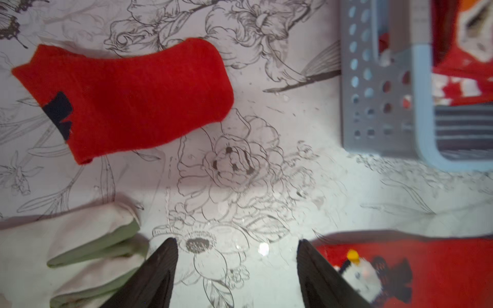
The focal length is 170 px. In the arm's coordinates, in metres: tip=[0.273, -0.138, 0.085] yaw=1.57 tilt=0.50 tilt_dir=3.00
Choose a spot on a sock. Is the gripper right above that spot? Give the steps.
Sock: pixel (127, 104)
Spot straight below the gripper: (232, 207)
Error right in the image ≈ -0.093 m
Error up in the image ≈ 0.091 m
Image right, in the arm's axes = (cos(yaw), sin(yaw)) = (cos(1.57), sin(1.57)) = (0.001, 1.000)
Image up, in the arm's axes = (-sin(yaw), cos(yaw)) = (-1.000, 0.001)
Move = error right × image right + error up × image up = -0.093 × (0.001, 1.000) + 0.091 × (-1.000, 0.001) = (-0.091, -0.093) m
Goal = tip + move = (0.273, -0.138) + (-0.091, -0.093) = (0.182, -0.231) m
Length of the move = √((-0.091)² + (-0.093)²) = 0.130 m
Lined up (within 0.02 m)? 0.130 ≥ 0.02, so no
